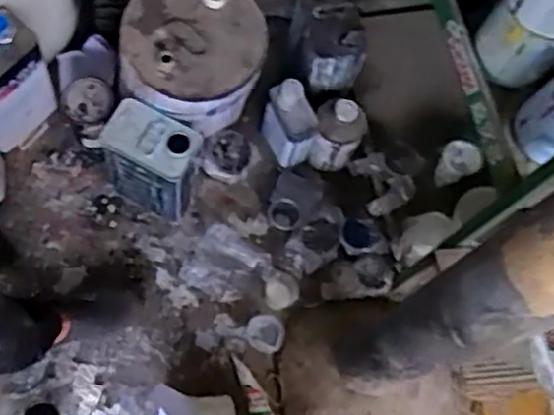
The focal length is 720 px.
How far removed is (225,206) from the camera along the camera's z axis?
1.546 metres

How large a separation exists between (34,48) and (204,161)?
1.266 feet

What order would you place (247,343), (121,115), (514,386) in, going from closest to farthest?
1. (514,386)
2. (121,115)
3. (247,343)

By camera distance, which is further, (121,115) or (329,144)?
(329,144)

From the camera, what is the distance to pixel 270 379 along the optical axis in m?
1.412

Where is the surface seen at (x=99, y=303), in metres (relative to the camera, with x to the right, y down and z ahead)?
(-0.338, 0.183, 1.354)

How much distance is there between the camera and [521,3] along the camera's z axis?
0.967 meters

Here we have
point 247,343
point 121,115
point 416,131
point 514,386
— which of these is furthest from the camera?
point 416,131

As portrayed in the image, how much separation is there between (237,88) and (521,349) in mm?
602

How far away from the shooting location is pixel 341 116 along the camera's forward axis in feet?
4.712

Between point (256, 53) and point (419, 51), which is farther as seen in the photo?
point (419, 51)

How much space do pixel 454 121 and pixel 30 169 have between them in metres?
0.877

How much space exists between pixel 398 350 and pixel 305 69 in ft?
2.007

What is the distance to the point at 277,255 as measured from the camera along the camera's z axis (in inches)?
57.67

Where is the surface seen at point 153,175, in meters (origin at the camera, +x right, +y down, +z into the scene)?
(-0.221, -0.057, 1.267)

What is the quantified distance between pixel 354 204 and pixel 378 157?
11.8cm

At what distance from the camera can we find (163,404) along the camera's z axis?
52.07 inches

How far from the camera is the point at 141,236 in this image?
147.4cm

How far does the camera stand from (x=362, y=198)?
1543 millimetres

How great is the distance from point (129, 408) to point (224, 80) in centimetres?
63.1

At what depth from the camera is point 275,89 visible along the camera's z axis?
1418mm

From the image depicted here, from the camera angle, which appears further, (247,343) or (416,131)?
(416,131)

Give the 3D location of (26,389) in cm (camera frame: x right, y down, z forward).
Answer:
(-47.3, 34.5, 133.0)
